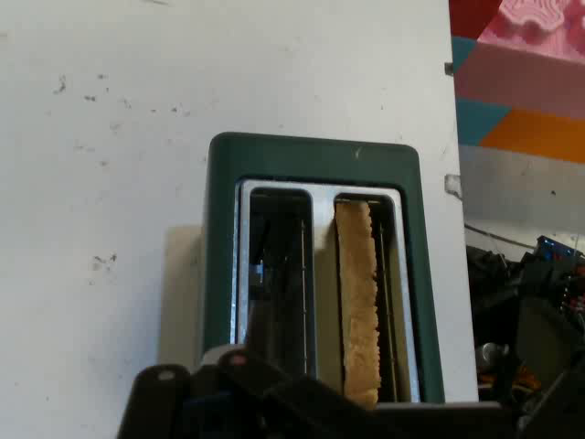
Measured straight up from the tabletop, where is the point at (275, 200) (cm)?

14.3cm.

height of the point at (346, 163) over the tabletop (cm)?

15.8cm.

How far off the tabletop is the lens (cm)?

43.3cm.

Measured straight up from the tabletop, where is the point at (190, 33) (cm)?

0.0cm.

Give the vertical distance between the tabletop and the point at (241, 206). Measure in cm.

15.4cm.

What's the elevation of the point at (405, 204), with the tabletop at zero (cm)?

15.7cm.

